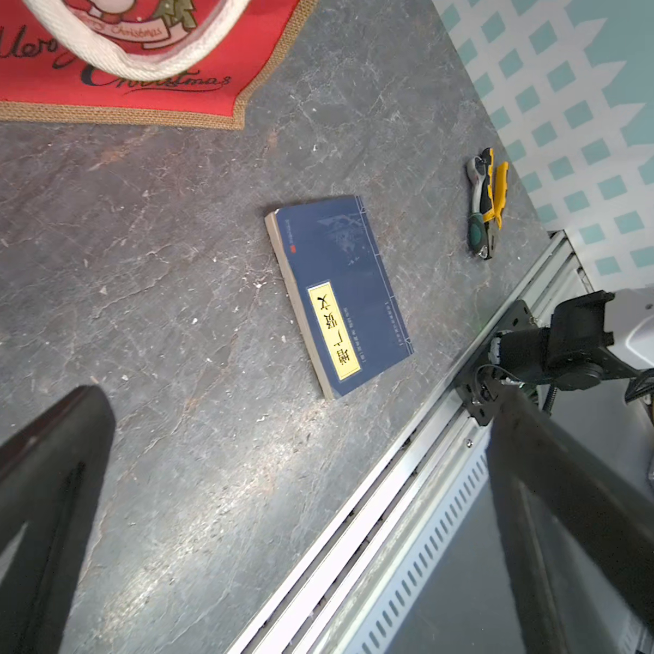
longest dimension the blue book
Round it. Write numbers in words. seven inches
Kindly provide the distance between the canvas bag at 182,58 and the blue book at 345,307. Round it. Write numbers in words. nine inches
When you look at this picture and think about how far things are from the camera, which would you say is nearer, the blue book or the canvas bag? the canvas bag
